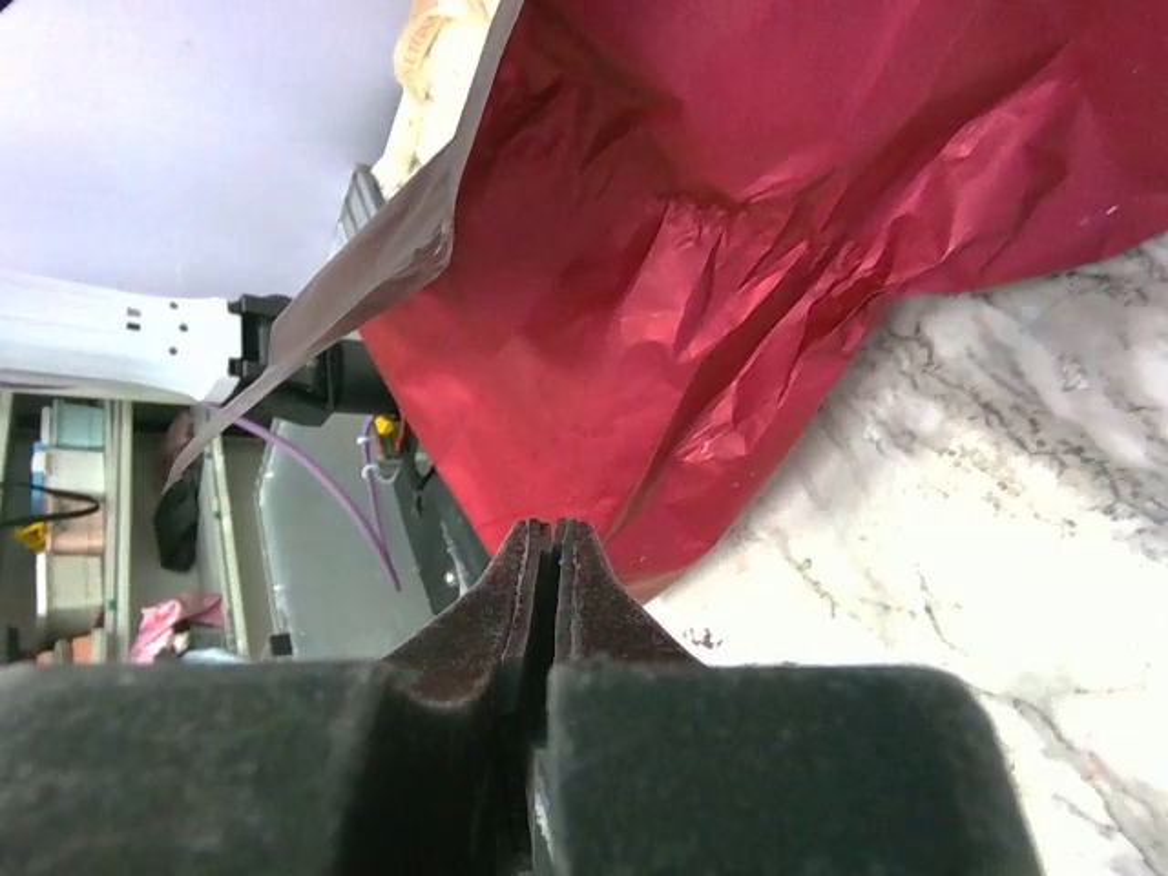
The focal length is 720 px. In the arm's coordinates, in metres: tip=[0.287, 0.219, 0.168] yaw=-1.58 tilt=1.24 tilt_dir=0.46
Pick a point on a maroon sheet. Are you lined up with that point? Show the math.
Maroon sheet: pixel (707, 187)
Going straight down, the gripper lands at: (939, 532)
Error right in the image ≈ -0.021 m
Error up in the image ≈ 0.108 m
Image right, in the arm's axes = (cos(yaw), sin(yaw)) = (cos(-1.58), sin(-1.58)) = (-0.009, -1.000)
Image up, in the arm's axes = (-sin(yaw), cos(yaw)) = (1.000, -0.009)
Move = error right · image right + error up · image up = -0.021 · (-0.009, -1.000) + 0.108 · (1.000, -0.009) = (0.108, 0.020) m
Goal = tip + move = (0.287, 0.219) + (0.108, 0.020) = (0.395, 0.239) m
Distance to move = √(0.108² + 0.020²) = 0.110 m
Lined up (within 0.02 m)? 0.110 ≥ 0.02, so no
